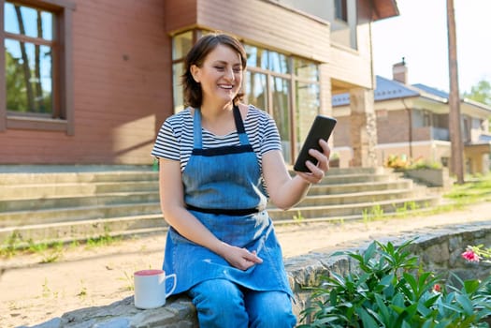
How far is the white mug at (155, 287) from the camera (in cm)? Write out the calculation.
Edges: (134, 288), (175, 288)
Actual size: about 16.1 cm
Size in the image = 175 - 134 = 41 px
Focal length: about 480 px
Distance = focal length * actual size / size in the image = 480 * 16.1 / 41 = 188.5 cm
